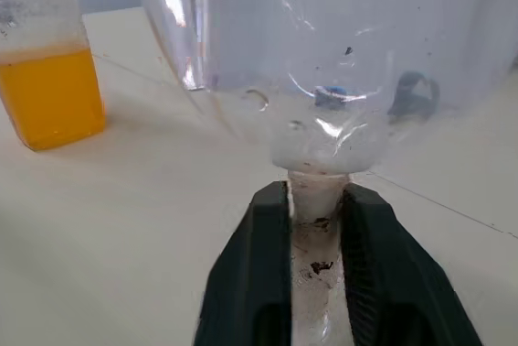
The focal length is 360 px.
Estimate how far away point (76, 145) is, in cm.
25.0
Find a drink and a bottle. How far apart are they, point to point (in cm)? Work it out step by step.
Drink: at (47, 86), depth ≈ 22.7 cm
Bottle: at (39, 62), depth ≈ 21.9 cm
Offset across the image ≈ 1.3 cm
Depth offset = 22.7 - 21.9 = 0.8 cm
Total distance = sqrt(offset across the image^2 + depth offset^2) = sqrt(1.3^2 + 0.8^2) = 1.5 cm
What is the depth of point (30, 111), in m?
0.228
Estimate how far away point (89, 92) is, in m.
0.245
